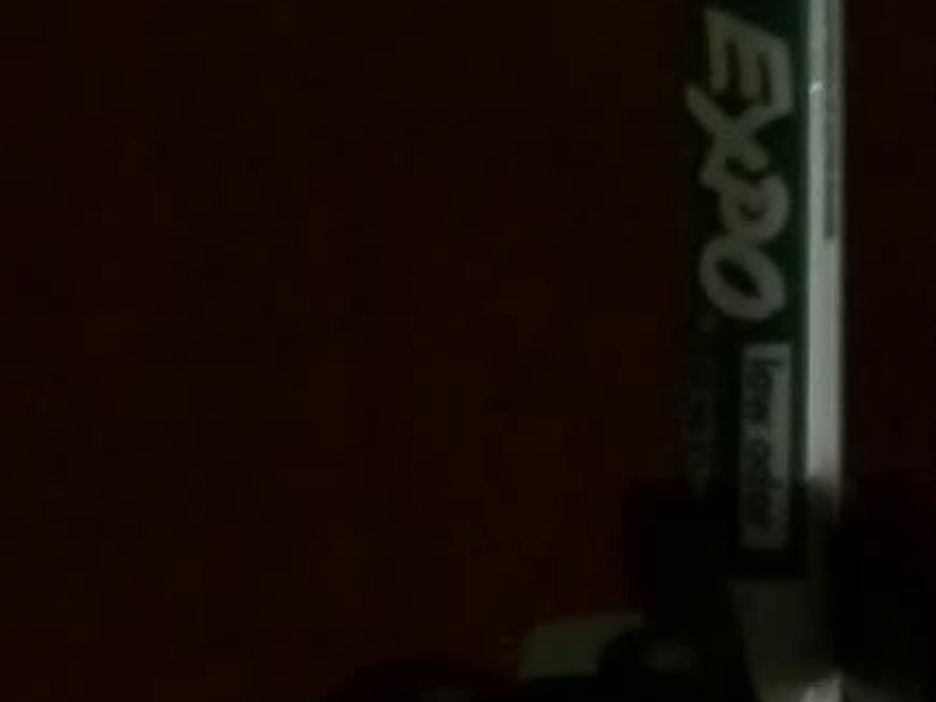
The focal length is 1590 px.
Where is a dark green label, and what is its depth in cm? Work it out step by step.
Position in the image: (757, 59)
Endpoints: (694, 276), (811, 276)
Size in pixels = 811 - 694 = 117 px
Real size ≈ 1.2 cm
Depth = focal length · real size / size in pixels = 1590 · 1.2 / 117 = 16.3 cm
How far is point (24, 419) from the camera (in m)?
0.25
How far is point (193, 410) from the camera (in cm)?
24.2
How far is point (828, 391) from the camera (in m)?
0.16
